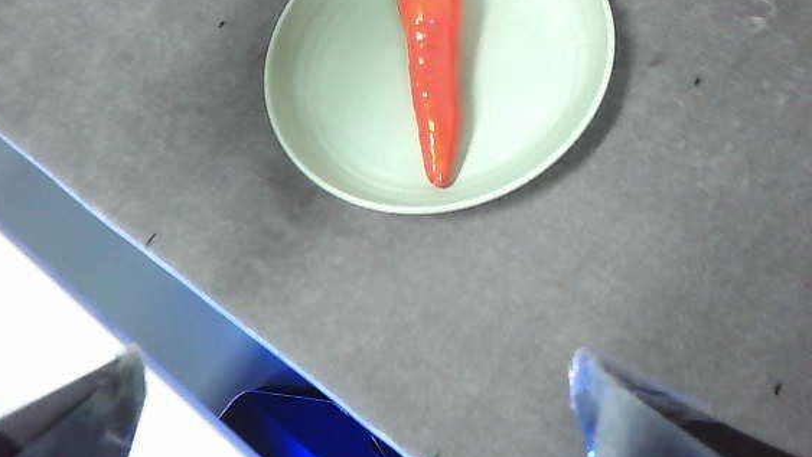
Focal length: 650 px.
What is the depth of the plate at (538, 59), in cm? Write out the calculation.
Physical size ≈ 19.8 cm
Opposite edges: (265, 106), (613, 28)
Apparent size = √((613 − 265)² + (106 − 28)²) = 357 px
Distance = focal length × physical size ÷ apparent size = 650 × 19.8 ÷ 357 = 36.1 cm
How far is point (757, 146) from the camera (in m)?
0.335
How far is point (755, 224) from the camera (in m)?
0.323
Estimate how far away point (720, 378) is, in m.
0.306
